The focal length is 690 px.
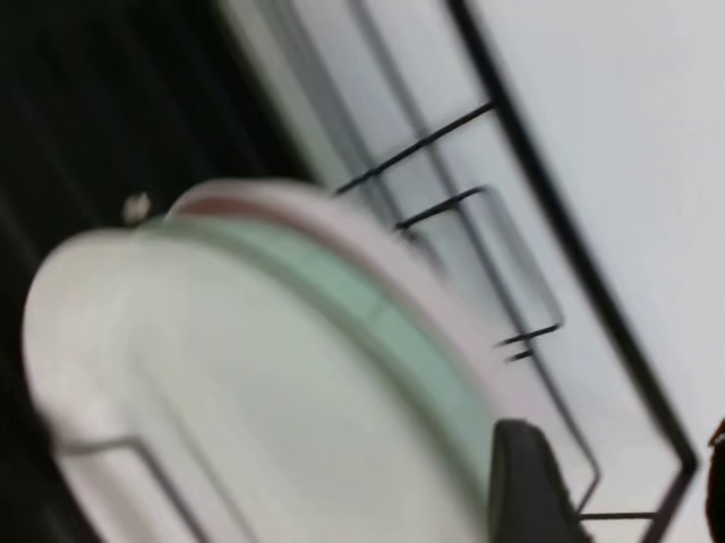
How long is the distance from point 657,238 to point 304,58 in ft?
0.82

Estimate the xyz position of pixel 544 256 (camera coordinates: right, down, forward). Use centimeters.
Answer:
(12.1, -2.2, 43.2)

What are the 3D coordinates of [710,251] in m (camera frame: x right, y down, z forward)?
(0.181, -0.020, 0.349)

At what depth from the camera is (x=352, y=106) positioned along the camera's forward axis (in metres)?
0.46

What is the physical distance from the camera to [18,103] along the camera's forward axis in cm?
33.7

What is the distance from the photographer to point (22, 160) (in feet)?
1.09

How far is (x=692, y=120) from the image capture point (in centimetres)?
32.1

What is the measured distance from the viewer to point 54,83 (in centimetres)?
35.3

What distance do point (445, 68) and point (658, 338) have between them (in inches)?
7.83

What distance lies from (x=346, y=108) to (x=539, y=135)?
0.14 metres

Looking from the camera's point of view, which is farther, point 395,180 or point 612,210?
point 395,180

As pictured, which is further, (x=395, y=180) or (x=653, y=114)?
(x=395, y=180)

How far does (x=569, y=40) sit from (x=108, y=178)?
242mm

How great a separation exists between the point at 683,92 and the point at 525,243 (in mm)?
140

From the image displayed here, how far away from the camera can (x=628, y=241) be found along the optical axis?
14.88 inches

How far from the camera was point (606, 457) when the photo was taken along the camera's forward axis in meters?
0.47

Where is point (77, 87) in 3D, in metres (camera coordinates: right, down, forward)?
(-0.142, -0.106, 0.362)

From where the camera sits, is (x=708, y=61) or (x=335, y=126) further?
(x=335, y=126)

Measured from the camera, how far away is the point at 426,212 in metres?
0.47

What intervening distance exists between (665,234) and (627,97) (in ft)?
0.25

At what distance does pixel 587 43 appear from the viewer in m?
0.34
